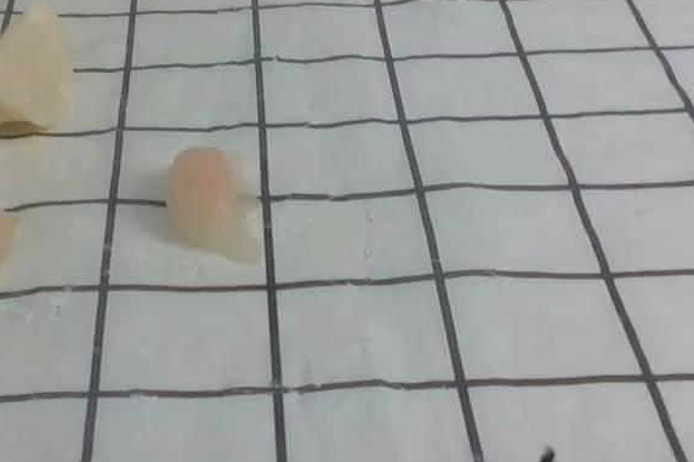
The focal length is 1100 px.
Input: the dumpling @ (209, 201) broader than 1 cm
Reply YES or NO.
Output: YES
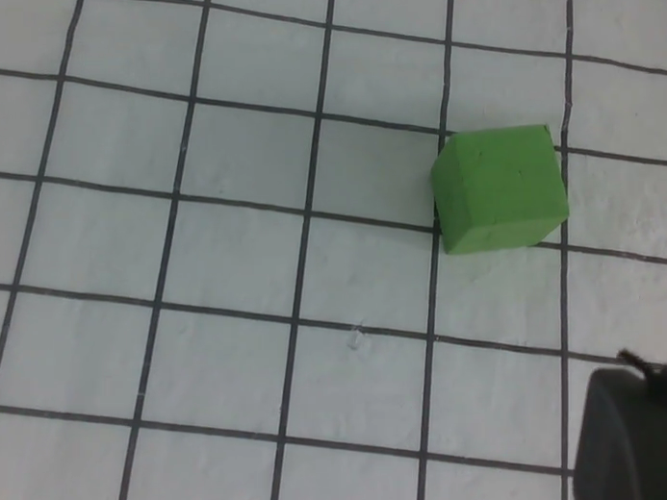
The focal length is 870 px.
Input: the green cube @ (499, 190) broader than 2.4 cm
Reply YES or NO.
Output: YES
